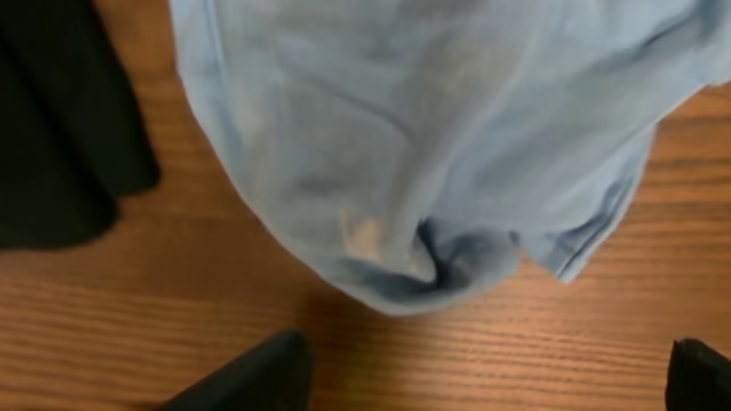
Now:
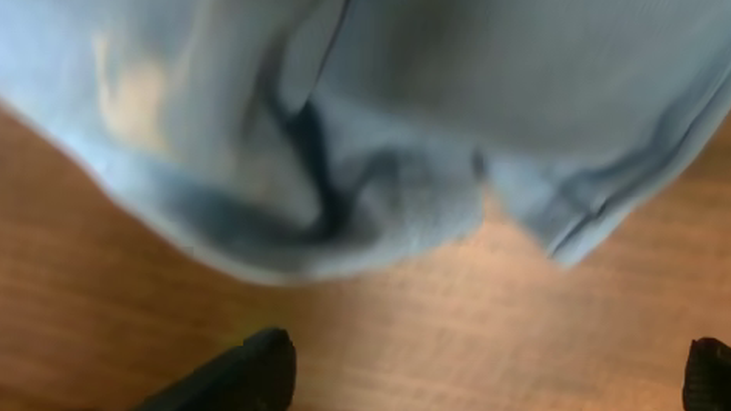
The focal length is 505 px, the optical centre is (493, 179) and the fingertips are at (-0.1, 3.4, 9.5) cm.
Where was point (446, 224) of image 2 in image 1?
[502, 270]
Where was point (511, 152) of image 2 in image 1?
[531, 227]
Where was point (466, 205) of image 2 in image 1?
[511, 259]
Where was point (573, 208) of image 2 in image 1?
[566, 251]
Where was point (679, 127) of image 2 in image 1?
[612, 203]
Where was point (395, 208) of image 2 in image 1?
[475, 265]
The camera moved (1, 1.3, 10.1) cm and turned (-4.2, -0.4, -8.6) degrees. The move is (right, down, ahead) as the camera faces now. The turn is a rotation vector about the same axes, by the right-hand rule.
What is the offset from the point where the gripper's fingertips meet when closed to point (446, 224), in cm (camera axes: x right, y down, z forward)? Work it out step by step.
In image 1: (502, 270)
Lens distortion: too large to triangulate
Estimated depth ≈ 10.8 cm
Right of the camera = (x - centre x) · depth / focal length = (446 - 493) · 10.8 / 505 = -1.0 cm
Down from the camera = (y - centre y) · depth / focal length = (224 - 179) · 10.8 / 505 = 1.0 cm
From the fingertips = (right, down, depth) - fingertips = (-1.0, 1.0, 10.8) - (-0.1, 3.4, 9.5) = (-0.9, -2.4, 1.3) cm
Would closing now pinch that exact spot? no
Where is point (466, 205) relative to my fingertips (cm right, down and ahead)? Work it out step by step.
In image 1: (511, 259)
Lens distortion: small, but there's too little parallax to triangulate reliably
Estimated depth ≈ 10.8 cm
Right of the camera = (x - centre x) · depth / focal length = (466 - 493) · 10.8 / 505 = -0.6 cm
Down from the camera = (y - centre y) · depth / focal length = (205 - 179) · 10.8 / 505 = 0.6 cm
From the fingertips = (right, down, depth) - fingertips = (-0.6, 0.6, 10.8) - (-0.1, 3.4, 9.5) = (-0.5, -2.8, 1.3) cm
Would closing now pinch that exact spot? no
